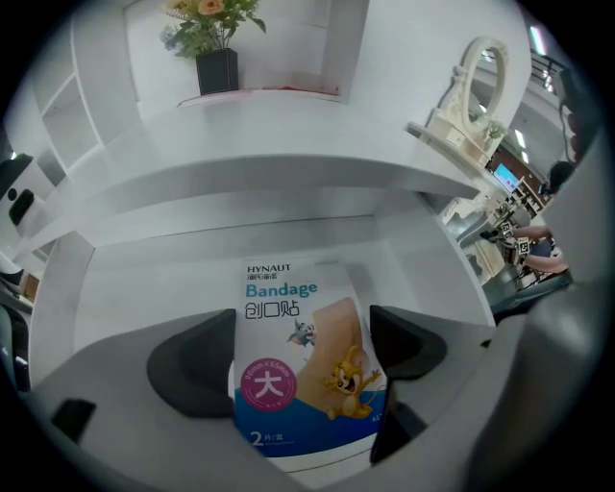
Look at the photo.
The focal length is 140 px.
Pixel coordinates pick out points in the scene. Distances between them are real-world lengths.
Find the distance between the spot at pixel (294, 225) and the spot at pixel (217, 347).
Approx. 16.2 centimeters.
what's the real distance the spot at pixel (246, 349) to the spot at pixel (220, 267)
Approx. 10.3 centimeters.
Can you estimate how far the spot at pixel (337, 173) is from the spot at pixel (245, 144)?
Approx. 4.4 centimeters.
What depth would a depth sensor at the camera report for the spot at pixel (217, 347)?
Approx. 6.5 centimeters.
